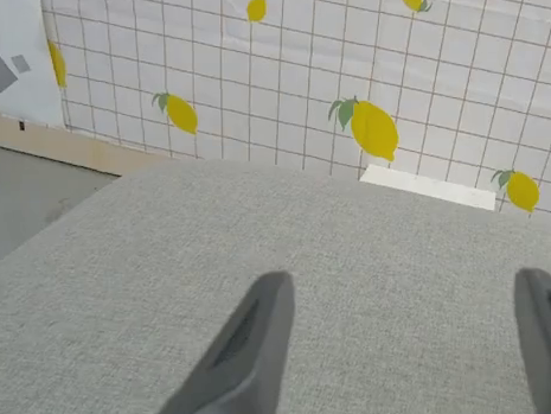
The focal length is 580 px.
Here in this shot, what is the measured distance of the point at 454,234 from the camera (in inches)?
14.76

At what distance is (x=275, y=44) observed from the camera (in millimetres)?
944

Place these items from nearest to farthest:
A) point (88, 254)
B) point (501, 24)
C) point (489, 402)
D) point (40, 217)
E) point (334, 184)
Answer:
point (489, 402) < point (88, 254) < point (334, 184) < point (501, 24) < point (40, 217)

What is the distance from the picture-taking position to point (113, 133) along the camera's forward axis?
1.147 meters

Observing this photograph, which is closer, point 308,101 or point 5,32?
point 308,101

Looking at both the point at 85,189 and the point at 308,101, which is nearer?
the point at 308,101

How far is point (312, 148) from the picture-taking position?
3.307 feet

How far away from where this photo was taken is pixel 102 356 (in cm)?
27.8

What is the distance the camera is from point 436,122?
2.960 ft

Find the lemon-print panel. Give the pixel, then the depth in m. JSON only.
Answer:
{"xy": [455, 20], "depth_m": 0.824}

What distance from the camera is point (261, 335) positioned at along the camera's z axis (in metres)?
0.093

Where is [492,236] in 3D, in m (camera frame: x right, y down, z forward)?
(0.147, 0.019, 0.376)

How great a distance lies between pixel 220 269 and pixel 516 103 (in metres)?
0.671

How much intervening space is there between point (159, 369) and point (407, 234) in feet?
0.593

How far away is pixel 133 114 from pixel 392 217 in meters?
0.806

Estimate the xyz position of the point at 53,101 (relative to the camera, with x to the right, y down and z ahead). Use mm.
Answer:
(-397, -192, 1159)

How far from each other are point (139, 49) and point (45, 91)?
0.228 meters

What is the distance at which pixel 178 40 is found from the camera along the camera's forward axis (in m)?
1.005
